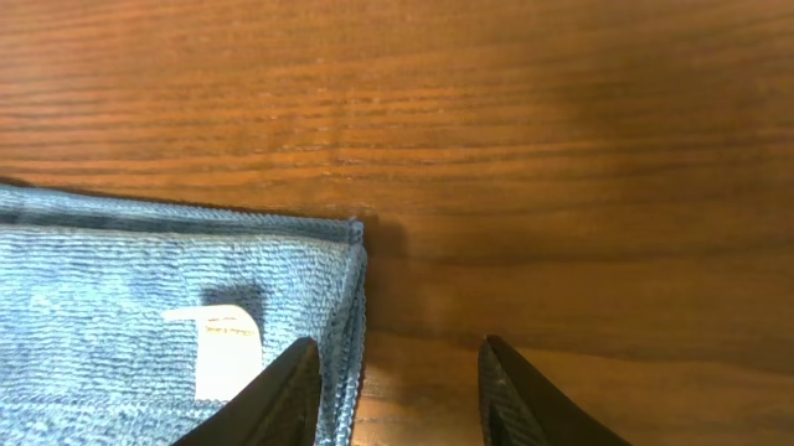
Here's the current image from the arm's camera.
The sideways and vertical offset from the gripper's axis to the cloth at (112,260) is 93 millimeters left and 4 millimeters up.
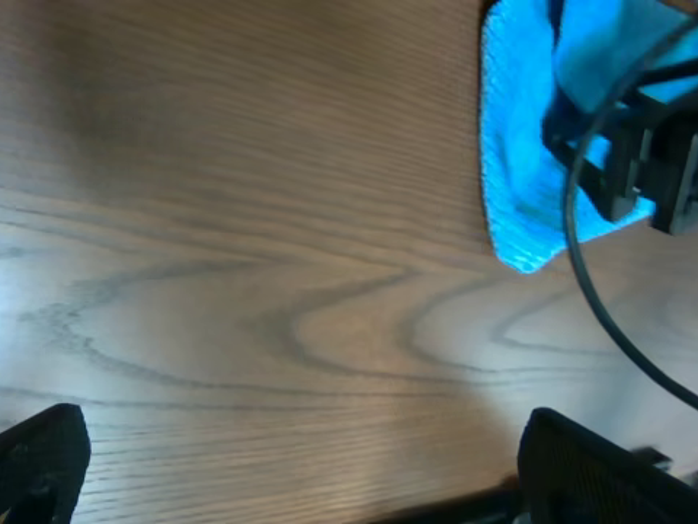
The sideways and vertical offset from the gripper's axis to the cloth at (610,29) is 208 millimeters right and 75 millimeters up.
